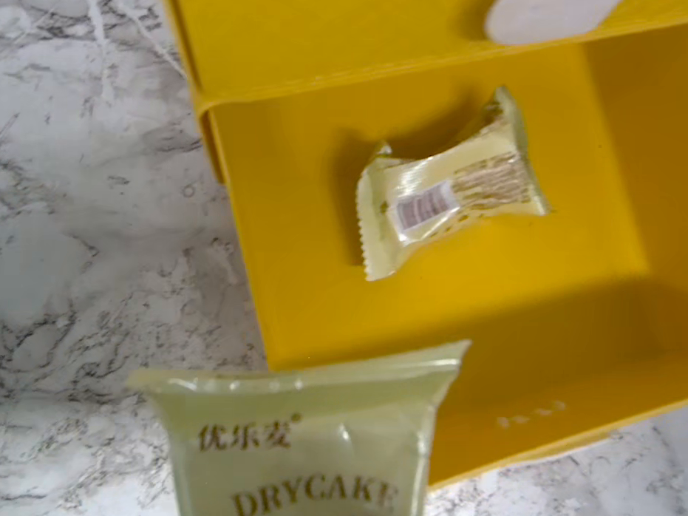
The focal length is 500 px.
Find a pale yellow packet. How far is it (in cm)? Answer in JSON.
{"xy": [420, 199], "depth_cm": 20.2}
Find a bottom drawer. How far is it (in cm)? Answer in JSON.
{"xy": [622, 307], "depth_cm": 22.5}
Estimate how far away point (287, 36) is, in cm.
12.0
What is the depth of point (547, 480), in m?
0.216
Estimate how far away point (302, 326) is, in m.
0.211
